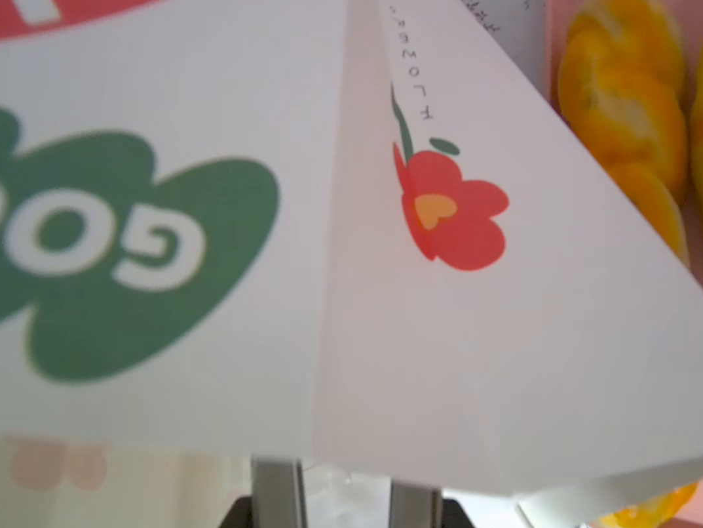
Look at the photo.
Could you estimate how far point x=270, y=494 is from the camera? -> 2.8 inches
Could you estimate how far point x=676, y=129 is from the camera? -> 6.6 inches
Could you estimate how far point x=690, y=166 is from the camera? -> 6.7 inches
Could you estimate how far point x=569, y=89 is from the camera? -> 7.3 inches
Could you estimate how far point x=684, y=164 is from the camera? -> 6.7 inches
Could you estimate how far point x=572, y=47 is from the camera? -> 7.4 inches
